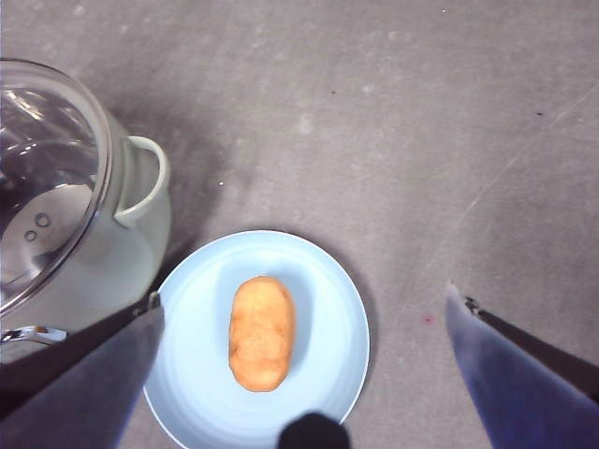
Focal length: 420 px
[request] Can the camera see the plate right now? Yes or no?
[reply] Yes.
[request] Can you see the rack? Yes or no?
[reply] No.
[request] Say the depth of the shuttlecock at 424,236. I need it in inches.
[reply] I don't see a shuttlecock.
